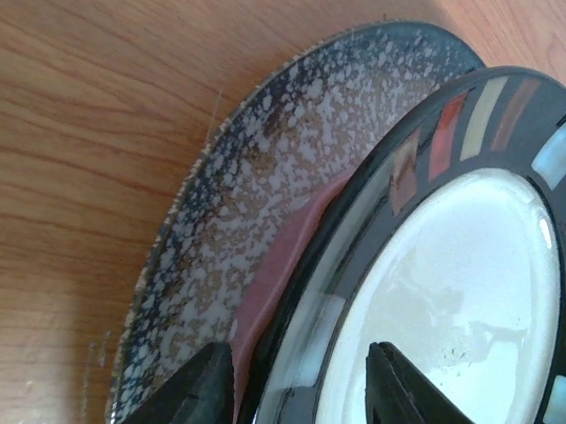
Is it the point at <226, 194> or the black-banded plate at pixel <456, 279> that's farther from the camera? Reply in plain English.
Answer: I think the black-banded plate at pixel <456, 279>.
Give me the depth of the wide speckled plate at pixel <267, 184>. Reply in plain English.
Answer: 13.6 cm from the camera.
depth from camera for the point at <141, 415>
Reply in plain English.
Answer: It's 6.1 cm away.
Camera distance of the point at <254, 220>? Reply in plain English.
Answer: Close to 13.5 cm.
